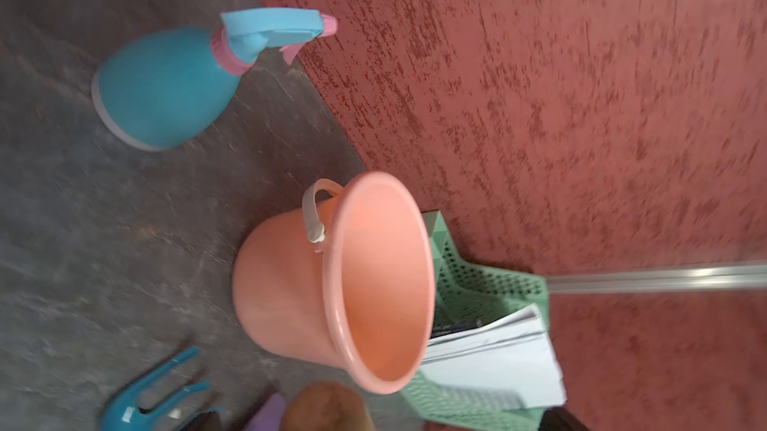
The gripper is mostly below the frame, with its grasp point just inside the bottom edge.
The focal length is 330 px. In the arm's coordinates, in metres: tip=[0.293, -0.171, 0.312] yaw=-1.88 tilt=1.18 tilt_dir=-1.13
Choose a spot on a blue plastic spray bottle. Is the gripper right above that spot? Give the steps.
Blue plastic spray bottle: pixel (165, 85)
Where the gripper would land: (20, 361)
Offset right in the image ≈ 0.026 m
Offset up in the image ≈ 0.193 m
Image right, in the arm's axes = (cos(yaw), sin(yaw)) = (cos(-1.88), sin(-1.88)) = (-0.304, -0.953)
Image up, in the arm's axes = (-sin(yaw), cos(yaw)) = (0.953, -0.304)
Move = offset right · image right + offset up · image up = 0.026 · (-0.304, -0.953) + 0.193 · (0.953, -0.304) = (0.176, -0.083) m
New position = tip + move = (0.293, -0.171) + (0.176, -0.083) = (0.469, -0.254) m
Distance to move = √(0.176² + (-0.083)²) = 0.195 m
Lined up (within 0.02 m)? 0.195 ≥ 0.02, so no
